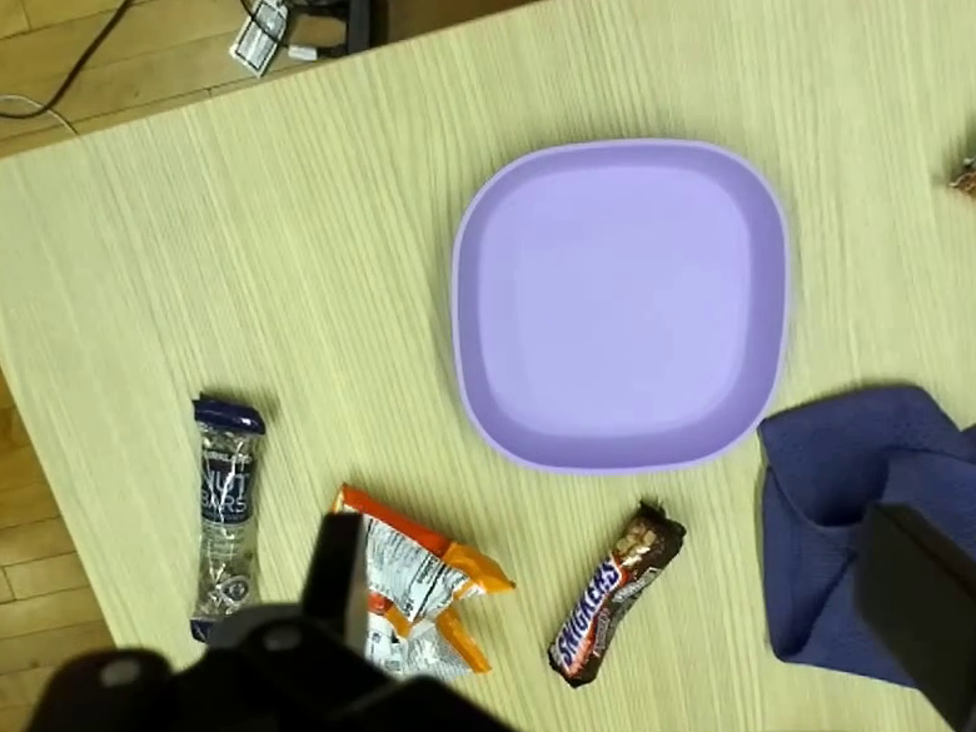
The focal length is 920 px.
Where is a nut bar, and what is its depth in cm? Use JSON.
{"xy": [225, 513], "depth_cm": 55.6}
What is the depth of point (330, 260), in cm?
53.0
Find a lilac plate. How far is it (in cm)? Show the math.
Position in the image: (622, 300)
Edges: (451, 305), (787, 305)
Apparent span = 787 - 451 = 336 px
Physical span ≈ 18.6 cm
Distance = focal length × physical span / apparent span = 920 × 18.6 / 336 = 50.9 cm
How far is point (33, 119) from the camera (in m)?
1.20
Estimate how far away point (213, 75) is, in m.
1.18
